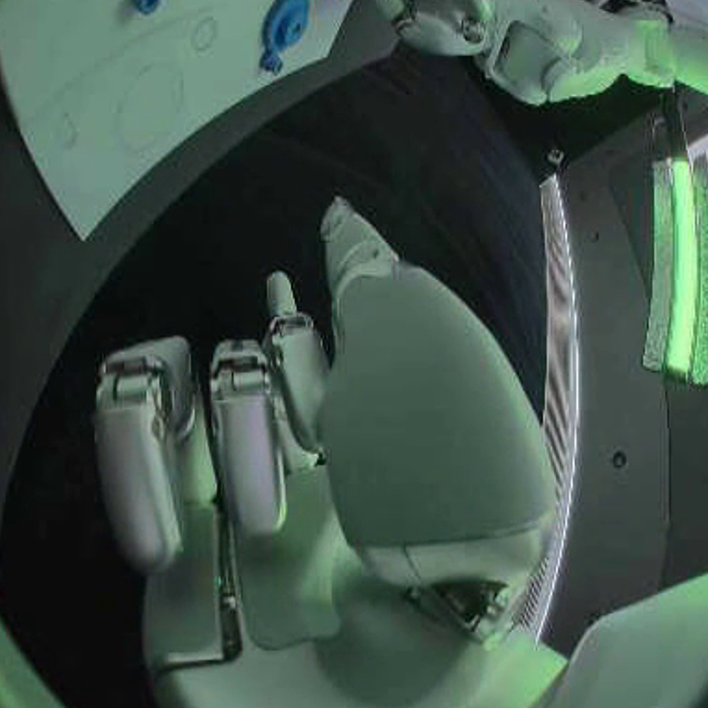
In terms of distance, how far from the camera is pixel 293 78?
0.288 metres

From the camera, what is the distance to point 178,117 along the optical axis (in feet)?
0.480

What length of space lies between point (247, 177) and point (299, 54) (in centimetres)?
15.9

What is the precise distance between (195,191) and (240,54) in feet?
0.498

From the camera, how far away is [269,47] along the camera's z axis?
16.4 centimetres

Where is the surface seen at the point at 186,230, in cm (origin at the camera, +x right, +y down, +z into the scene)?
(-21.0, -11.7, 25.2)

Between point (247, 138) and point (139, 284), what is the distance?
0.745 feet

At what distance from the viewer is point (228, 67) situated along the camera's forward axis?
0.500 ft

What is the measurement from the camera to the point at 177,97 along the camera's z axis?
0.128 m

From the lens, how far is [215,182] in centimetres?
27.0

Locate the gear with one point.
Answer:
(288, 17)

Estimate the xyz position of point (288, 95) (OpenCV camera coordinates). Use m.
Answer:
(-0.111, -0.337, 0.310)

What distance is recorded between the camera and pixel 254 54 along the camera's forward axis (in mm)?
165

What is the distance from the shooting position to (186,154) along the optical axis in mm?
203

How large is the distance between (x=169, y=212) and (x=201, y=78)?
0.142 metres
